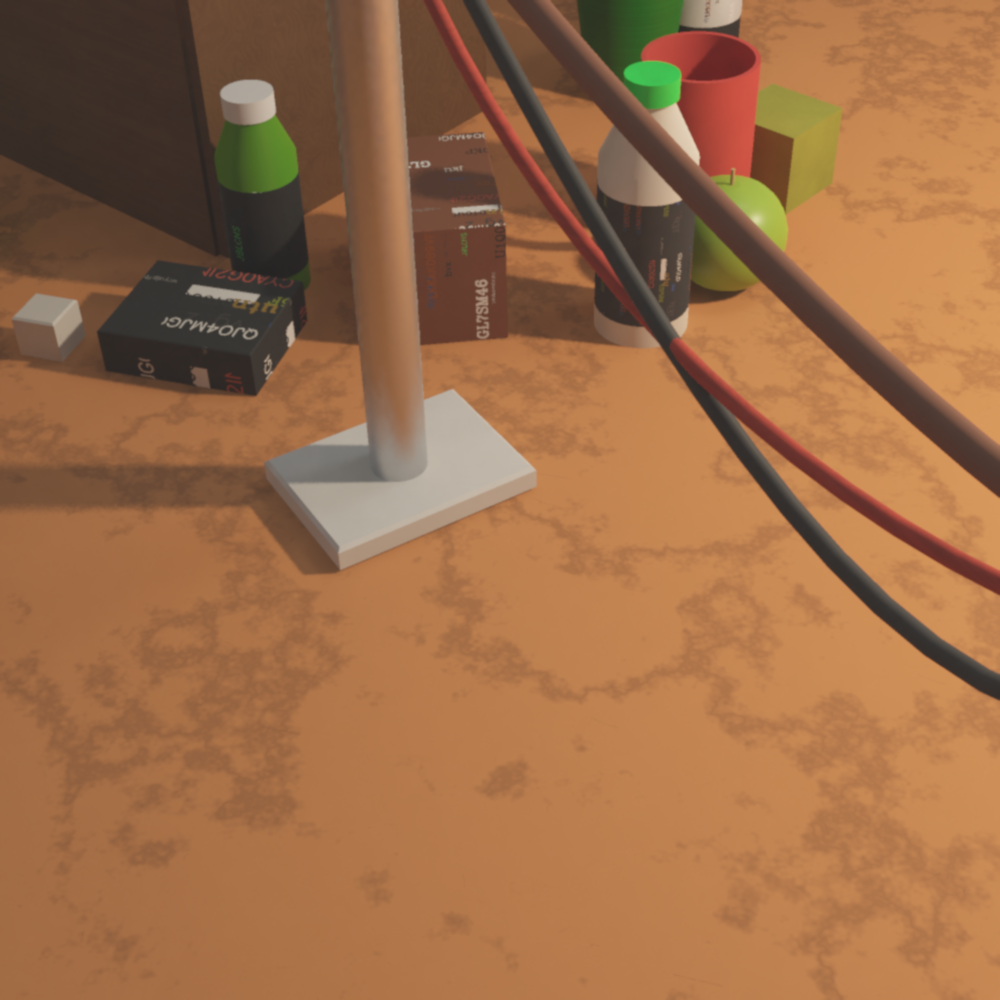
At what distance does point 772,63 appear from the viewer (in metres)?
1.18

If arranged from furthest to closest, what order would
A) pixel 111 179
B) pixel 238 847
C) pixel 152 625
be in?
1. pixel 111 179
2. pixel 152 625
3. pixel 238 847

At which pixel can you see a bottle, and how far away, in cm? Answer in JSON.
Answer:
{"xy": [646, 212], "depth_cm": 83.5}

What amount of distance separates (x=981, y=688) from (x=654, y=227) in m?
0.45

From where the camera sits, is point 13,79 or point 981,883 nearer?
point 981,883

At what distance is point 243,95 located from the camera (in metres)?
0.87

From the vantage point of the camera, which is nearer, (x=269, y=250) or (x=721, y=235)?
(x=721, y=235)

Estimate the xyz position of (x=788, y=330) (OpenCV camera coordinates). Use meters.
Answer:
(0.170, -0.100, 0.905)

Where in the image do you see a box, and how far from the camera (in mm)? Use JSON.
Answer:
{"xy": [457, 239], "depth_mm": 856}

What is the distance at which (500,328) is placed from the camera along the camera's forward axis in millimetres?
899

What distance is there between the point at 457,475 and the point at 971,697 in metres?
0.27

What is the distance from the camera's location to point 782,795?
0.65m

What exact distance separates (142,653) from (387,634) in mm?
114

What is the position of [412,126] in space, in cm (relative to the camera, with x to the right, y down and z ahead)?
(-6.1, -26.0, 106.8)

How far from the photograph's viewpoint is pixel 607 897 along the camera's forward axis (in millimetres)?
610

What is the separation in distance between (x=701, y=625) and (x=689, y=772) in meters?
0.09

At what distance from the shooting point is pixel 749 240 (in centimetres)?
45.9

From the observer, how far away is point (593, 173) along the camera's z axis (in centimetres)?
105.1

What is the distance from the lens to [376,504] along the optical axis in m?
0.77
